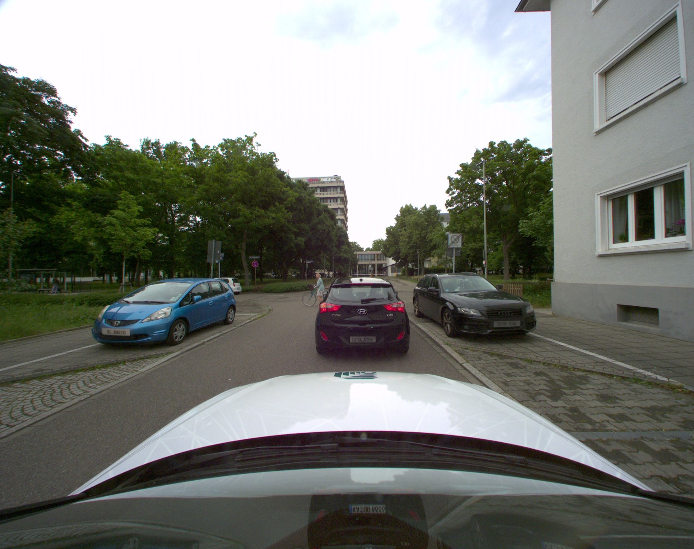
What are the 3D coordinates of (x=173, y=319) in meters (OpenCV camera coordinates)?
(-4.04, 1.04, 5.89)

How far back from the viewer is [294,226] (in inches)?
1113

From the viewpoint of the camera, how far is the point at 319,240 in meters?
29.3

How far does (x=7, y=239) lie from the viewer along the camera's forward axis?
6946 mm

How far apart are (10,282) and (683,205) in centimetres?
1622

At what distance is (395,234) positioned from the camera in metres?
48.9

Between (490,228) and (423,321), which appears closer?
(423,321)

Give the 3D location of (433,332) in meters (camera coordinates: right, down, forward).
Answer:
(2.00, 1.44, 6.39)

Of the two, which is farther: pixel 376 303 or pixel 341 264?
pixel 341 264

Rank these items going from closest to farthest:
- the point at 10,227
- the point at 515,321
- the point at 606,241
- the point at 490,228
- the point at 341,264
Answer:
the point at 515,321, the point at 606,241, the point at 10,227, the point at 490,228, the point at 341,264

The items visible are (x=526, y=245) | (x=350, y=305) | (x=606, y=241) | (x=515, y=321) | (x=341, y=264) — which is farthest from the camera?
(x=341, y=264)

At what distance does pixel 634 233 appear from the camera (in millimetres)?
6693

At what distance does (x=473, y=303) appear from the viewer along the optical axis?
542cm

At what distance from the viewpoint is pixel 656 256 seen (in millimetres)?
5398

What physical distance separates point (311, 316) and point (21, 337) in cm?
740

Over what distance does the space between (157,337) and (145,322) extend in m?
0.41

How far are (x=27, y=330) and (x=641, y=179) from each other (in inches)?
590

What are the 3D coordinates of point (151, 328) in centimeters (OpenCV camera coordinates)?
(-430, 118, 556)

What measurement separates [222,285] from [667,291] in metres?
11.0

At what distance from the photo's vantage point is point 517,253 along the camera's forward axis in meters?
29.3

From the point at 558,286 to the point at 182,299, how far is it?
1054cm

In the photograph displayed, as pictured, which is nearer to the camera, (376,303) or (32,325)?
(376,303)

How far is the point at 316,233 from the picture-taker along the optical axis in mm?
28844
